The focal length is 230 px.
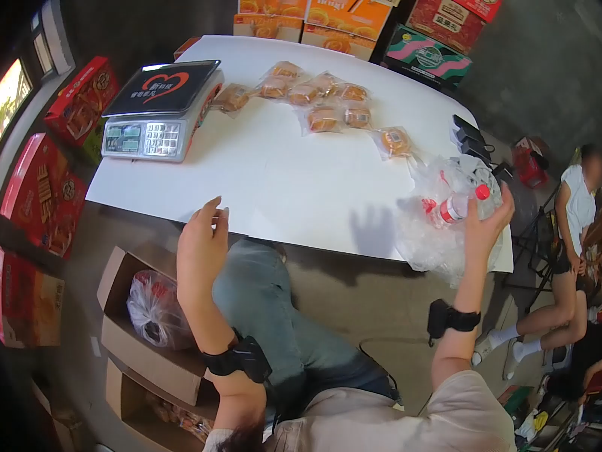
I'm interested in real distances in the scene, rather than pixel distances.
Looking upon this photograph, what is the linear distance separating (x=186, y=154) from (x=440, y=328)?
68.4 centimetres

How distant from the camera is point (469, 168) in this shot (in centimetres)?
57.3

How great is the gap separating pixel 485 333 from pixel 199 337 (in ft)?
4.468

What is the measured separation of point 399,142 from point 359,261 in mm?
549

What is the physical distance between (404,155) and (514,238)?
3.664ft

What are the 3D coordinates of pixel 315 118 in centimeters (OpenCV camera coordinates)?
(3.3, -28.5, 56.8)

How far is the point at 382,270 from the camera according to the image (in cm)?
95.6

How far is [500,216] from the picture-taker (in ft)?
0.855

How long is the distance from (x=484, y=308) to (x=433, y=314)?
105.4 centimetres

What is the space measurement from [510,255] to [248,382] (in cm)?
86.2

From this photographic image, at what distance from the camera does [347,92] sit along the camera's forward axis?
63.0 cm

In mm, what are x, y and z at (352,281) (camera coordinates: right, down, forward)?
(207, 229, 916)

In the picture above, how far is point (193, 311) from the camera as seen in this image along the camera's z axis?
252 mm

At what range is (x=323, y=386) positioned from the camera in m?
0.355

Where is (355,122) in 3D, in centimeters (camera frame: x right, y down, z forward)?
(15.1, -29.8, 60.4)

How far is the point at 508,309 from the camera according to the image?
962 mm

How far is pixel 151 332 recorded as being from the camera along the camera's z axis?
0.595 m

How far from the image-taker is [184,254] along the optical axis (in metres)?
0.263
